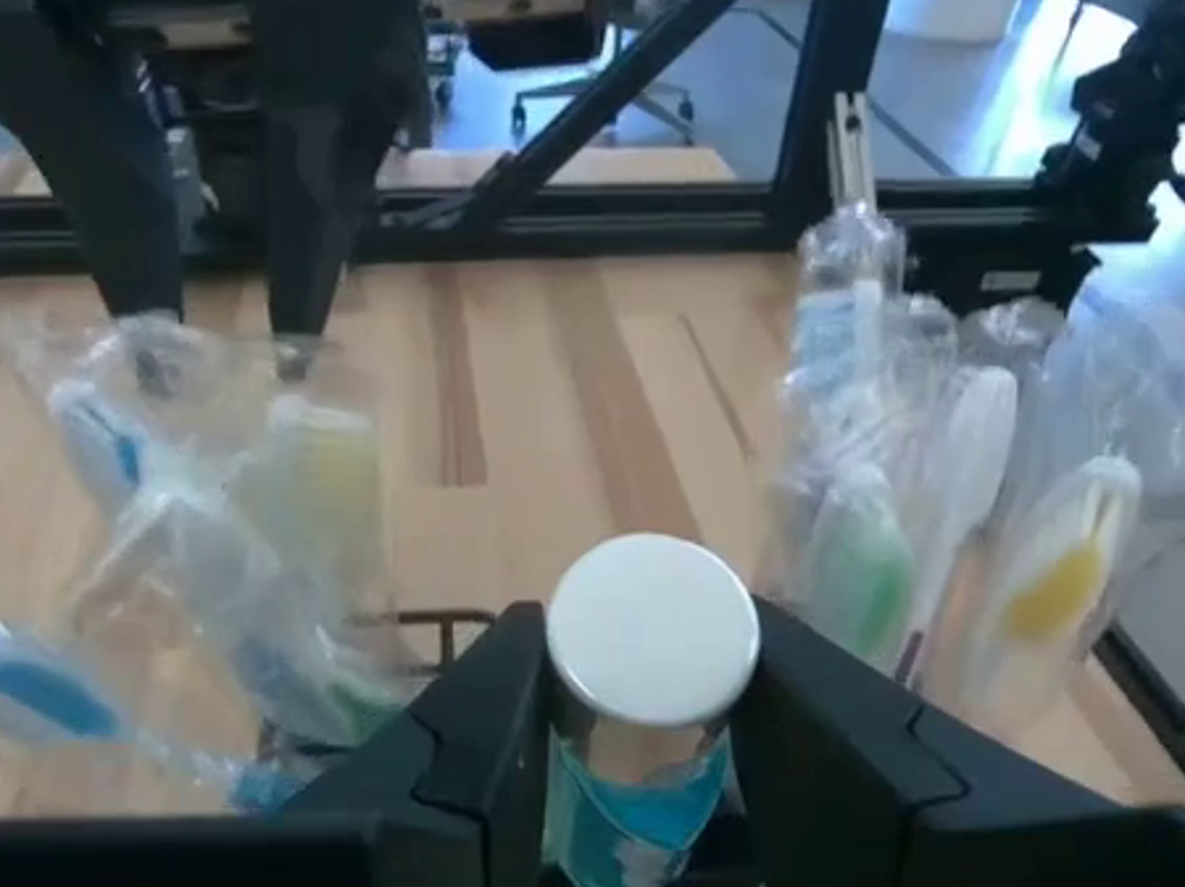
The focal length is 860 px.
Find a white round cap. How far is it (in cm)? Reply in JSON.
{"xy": [649, 614], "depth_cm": 9.2}
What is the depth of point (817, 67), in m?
0.508
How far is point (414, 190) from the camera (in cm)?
58.4
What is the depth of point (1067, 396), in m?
0.113
